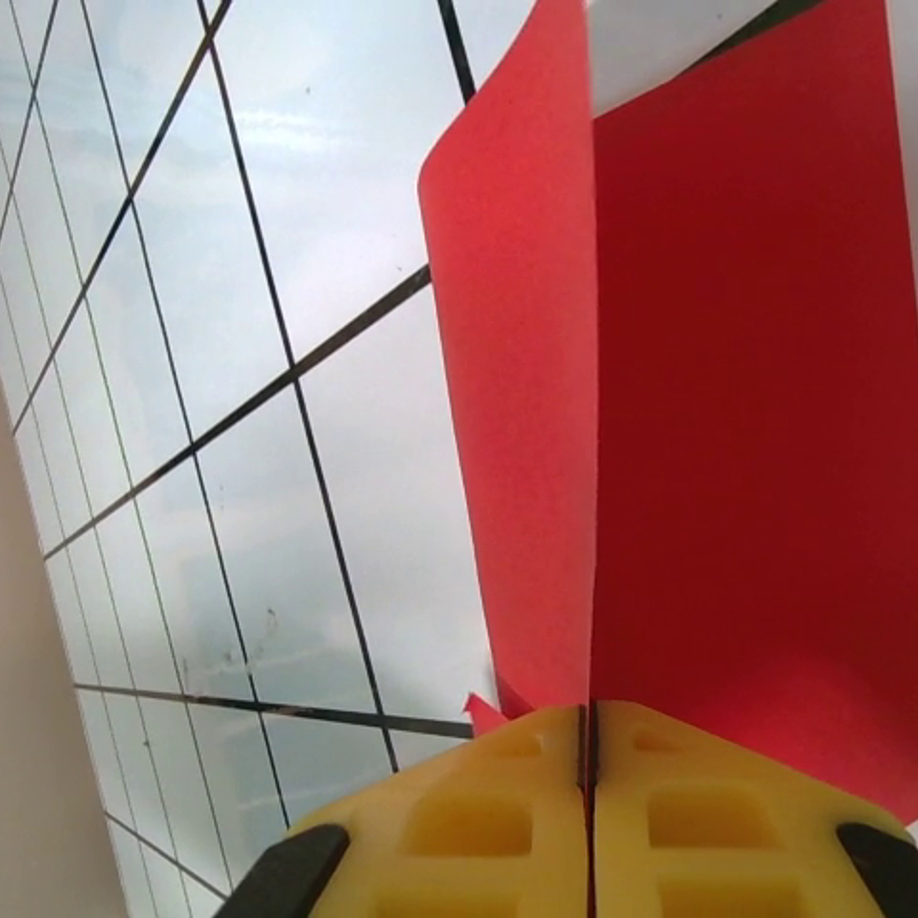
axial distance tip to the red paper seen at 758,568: 2.2 centimeters
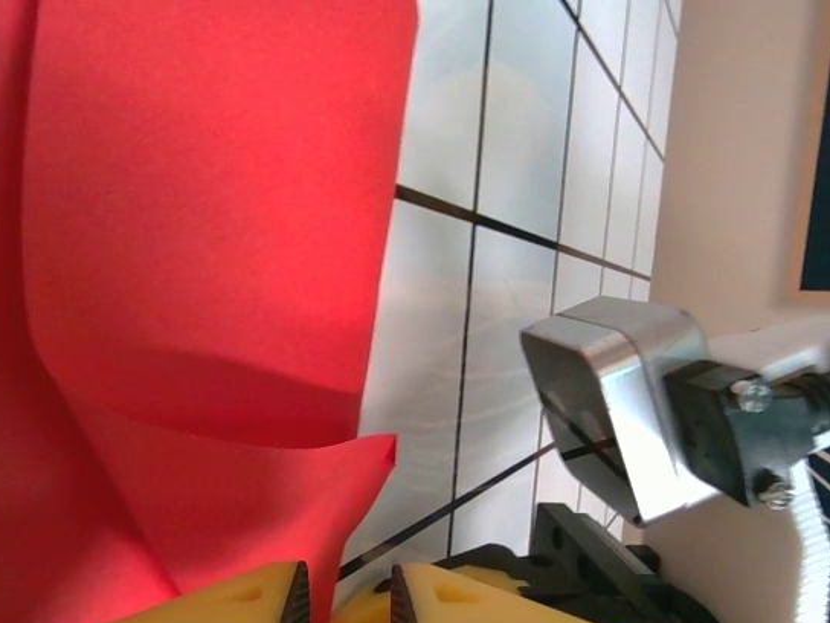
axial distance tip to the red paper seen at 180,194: 3.6 centimeters
